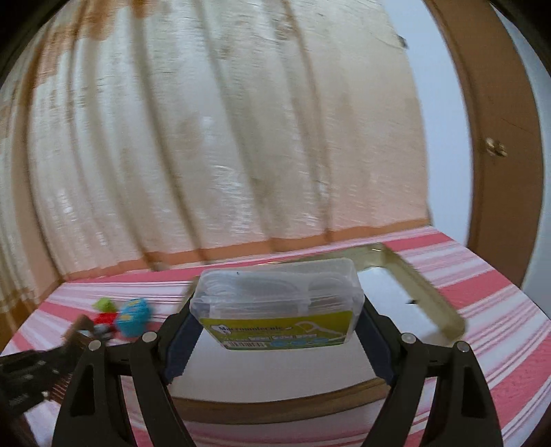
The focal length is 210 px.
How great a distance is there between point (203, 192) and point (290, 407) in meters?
0.370

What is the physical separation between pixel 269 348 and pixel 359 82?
0.409 meters

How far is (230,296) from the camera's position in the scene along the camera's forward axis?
8.9cm

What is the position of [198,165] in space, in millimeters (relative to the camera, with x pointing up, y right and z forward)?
(132, -148, 359)

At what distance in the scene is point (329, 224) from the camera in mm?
408

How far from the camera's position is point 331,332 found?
0.299 ft

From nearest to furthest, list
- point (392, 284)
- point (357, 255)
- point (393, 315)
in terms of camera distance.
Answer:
point (393, 315), point (392, 284), point (357, 255)

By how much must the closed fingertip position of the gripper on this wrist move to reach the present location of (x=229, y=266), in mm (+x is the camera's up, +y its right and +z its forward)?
(-23, -98, 286)

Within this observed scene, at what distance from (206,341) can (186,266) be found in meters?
0.246

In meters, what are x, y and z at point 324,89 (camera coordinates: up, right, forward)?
(0.243, 0.076, 0.281)

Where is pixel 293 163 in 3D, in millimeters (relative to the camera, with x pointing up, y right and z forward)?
(129, 28, 356)

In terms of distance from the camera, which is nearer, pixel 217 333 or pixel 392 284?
pixel 217 333

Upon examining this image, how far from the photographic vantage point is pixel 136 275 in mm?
437

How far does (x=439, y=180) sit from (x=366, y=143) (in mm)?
290

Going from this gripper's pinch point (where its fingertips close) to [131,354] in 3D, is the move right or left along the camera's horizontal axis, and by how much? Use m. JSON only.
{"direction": "left", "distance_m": 0.054}

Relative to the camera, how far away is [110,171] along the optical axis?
1.201ft

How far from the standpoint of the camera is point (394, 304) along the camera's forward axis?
0.736ft

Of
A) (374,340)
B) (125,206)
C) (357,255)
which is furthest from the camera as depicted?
(125,206)

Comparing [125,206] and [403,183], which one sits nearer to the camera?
[403,183]

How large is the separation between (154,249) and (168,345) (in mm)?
458

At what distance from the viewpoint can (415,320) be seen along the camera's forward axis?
0.621 ft

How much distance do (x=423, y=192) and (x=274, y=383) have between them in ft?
1.480

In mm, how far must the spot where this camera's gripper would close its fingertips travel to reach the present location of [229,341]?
43

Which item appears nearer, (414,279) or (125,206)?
(414,279)

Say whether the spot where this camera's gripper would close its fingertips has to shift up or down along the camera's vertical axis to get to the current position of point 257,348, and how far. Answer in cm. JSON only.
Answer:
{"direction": "down", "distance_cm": 2.6}

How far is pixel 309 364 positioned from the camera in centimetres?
18.0

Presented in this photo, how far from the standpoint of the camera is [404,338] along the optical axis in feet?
0.216
